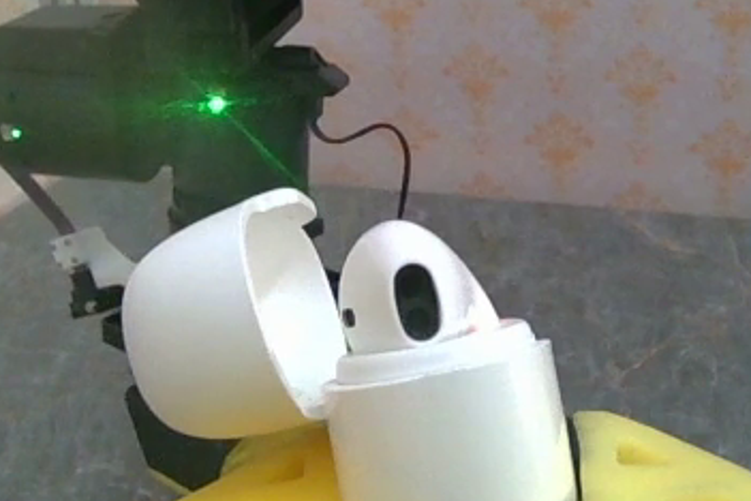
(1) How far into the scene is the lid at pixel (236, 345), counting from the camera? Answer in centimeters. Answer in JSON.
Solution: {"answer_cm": 6.8}
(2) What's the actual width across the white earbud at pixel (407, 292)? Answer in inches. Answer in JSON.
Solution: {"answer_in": 0.5}
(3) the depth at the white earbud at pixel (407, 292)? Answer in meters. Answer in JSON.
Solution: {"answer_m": 0.073}
